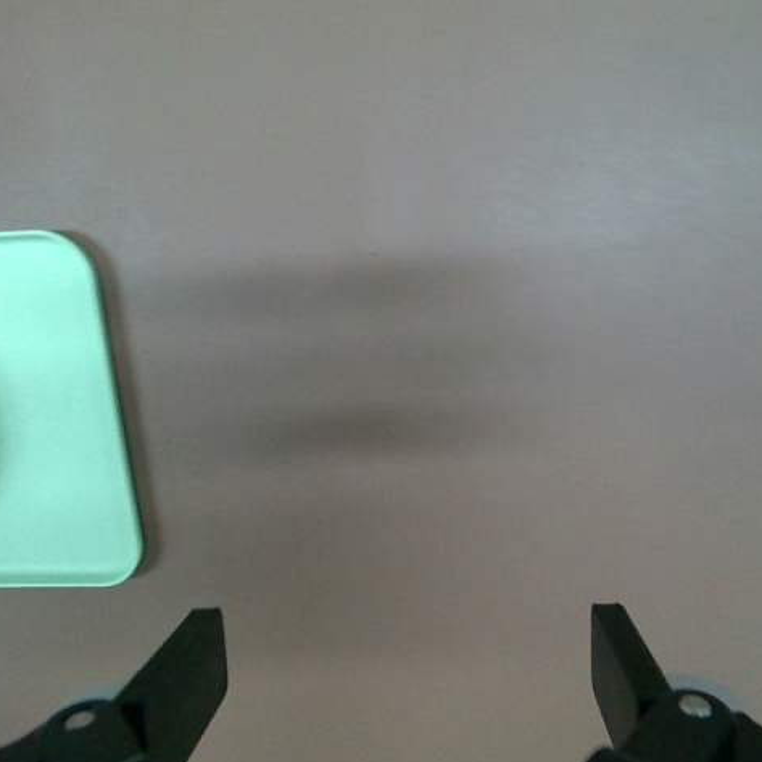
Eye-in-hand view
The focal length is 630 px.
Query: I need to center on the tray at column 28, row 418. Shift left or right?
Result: left
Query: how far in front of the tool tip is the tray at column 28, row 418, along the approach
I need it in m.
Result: 0.300 m
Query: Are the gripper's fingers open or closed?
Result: They are open, with a wide gap between them.
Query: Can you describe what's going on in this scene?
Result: The camera looks down on a plain, greyish-brown surface with soft shadows across the middle. A pale green, round-cornered item is partly in view on one side, and two black gripper fingers reach in from the bottom corners. Most of the surface is bare.
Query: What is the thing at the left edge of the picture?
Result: It is a flat, mint-green object with rounded corners and a thin rim, which looks like a tray or lid.
